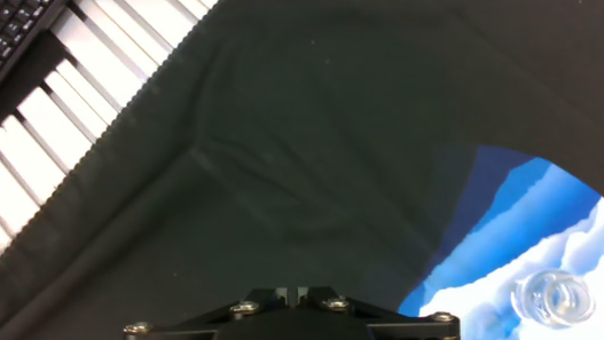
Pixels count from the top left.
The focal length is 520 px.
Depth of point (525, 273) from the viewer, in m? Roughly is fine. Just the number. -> 0.45
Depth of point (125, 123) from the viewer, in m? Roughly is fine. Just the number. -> 0.53
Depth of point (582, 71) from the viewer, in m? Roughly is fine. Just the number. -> 0.49
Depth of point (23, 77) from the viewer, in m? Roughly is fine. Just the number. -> 0.56
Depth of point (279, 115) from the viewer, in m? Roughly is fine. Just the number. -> 0.51
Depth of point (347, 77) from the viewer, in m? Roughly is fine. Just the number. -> 0.51
